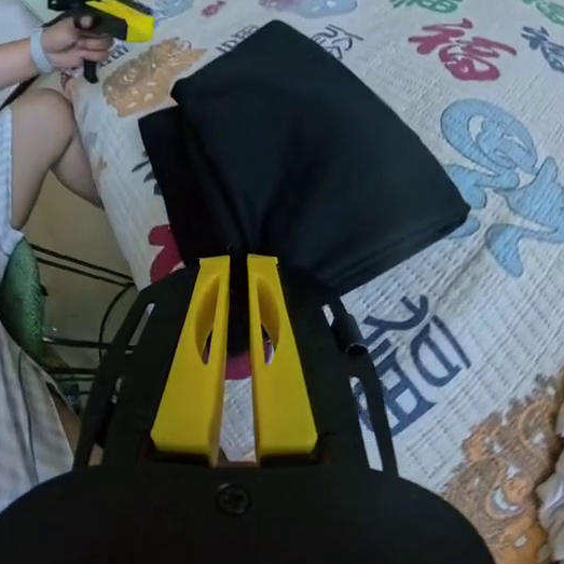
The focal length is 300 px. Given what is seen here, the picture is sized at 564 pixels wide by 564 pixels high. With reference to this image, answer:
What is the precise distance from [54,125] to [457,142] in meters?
0.576

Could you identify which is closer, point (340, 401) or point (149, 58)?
point (340, 401)

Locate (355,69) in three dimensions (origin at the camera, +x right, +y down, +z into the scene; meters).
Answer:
(0.085, -0.222, 0.272)

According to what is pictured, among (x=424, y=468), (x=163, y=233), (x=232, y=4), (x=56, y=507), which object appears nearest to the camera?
(x=56, y=507)

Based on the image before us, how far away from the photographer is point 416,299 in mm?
206

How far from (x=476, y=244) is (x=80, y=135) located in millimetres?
609

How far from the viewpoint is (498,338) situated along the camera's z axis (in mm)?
187

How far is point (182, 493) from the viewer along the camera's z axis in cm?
4.5

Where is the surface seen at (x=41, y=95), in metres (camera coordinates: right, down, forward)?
(-0.402, -0.320, 0.349)

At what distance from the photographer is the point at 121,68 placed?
403 mm

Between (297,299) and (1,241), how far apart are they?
0.463 m

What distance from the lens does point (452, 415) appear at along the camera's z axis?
0.183 m

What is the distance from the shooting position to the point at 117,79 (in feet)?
1.285

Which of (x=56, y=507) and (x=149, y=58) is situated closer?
(x=56, y=507)

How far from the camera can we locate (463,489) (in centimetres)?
16.5

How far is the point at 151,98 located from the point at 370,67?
29.4cm

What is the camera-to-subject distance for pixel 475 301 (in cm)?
19.4

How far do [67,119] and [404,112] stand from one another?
530 millimetres

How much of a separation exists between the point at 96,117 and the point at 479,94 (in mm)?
515

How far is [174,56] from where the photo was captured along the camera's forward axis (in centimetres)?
37.2

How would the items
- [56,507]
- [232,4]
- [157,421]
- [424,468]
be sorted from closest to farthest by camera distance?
1. [56,507]
2. [157,421]
3. [424,468]
4. [232,4]

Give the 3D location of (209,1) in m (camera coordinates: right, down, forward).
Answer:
(-0.114, -0.519, 0.404)

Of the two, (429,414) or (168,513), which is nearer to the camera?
(168,513)
